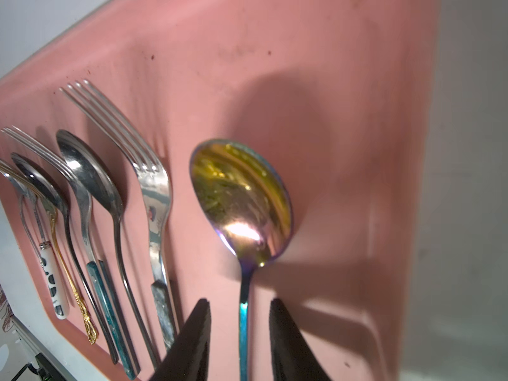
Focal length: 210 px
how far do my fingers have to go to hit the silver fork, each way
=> 4.5cm to the left, 3.6cm up and 3.7cm forward
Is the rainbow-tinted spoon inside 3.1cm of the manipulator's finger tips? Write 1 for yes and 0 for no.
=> 0
